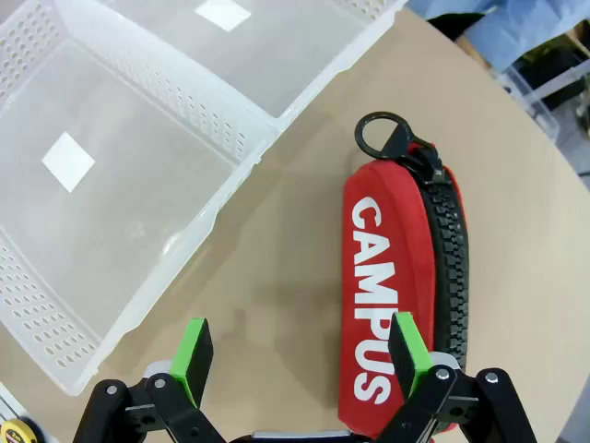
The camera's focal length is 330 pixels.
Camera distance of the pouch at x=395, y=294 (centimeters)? 21.1
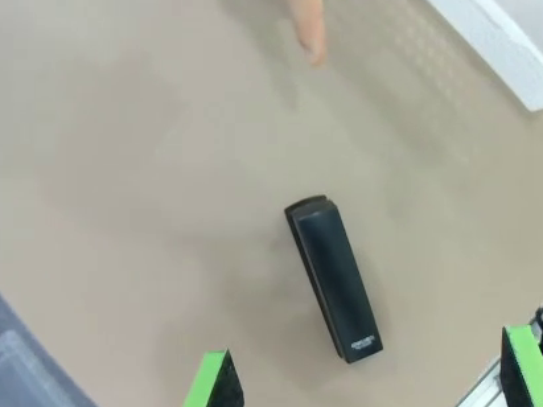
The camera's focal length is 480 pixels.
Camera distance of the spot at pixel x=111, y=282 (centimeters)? 34.8
